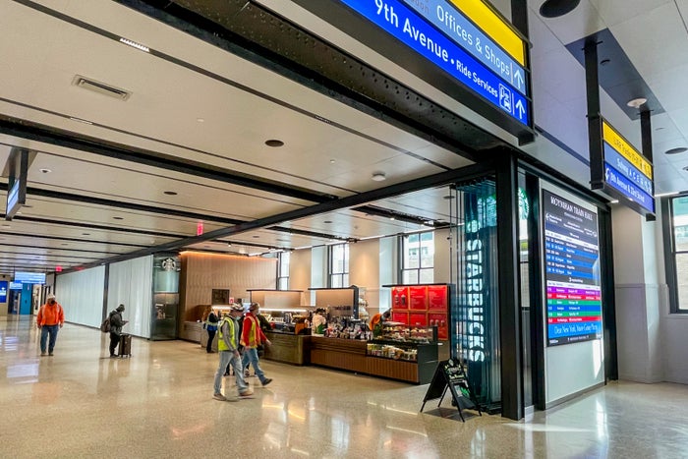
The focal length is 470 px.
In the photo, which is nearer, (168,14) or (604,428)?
(168,14)

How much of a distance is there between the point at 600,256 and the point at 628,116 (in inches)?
164

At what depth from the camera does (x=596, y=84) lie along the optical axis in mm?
3801

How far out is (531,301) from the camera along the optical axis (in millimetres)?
6551

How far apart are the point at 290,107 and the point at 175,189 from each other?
4.15m

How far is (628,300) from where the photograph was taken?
28.8ft

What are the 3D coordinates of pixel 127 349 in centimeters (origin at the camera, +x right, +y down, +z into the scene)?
(-541, 299, 1165)

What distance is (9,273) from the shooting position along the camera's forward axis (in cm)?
3503

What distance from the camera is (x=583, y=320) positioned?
7562 millimetres

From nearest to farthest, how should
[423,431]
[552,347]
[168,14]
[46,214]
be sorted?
[168,14]
[423,431]
[552,347]
[46,214]

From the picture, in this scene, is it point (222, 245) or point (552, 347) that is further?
point (222, 245)

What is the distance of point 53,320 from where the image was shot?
11648 mm

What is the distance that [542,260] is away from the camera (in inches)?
262

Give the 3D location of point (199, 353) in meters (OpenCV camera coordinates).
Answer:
(-3.89, 3.32, 12.53)

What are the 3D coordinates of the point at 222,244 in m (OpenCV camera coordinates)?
(-3.96, 0.48, 15.25)

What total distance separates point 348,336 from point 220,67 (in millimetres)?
6647

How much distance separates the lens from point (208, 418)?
221 inches

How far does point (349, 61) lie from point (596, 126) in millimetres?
2007

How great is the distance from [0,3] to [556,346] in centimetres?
720

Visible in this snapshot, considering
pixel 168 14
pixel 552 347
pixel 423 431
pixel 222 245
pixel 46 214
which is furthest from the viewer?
pixel 222 245

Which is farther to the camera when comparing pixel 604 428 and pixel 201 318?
pixel 201 318

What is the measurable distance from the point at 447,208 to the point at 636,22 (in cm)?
621

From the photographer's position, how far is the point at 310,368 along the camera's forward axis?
32.2 feet
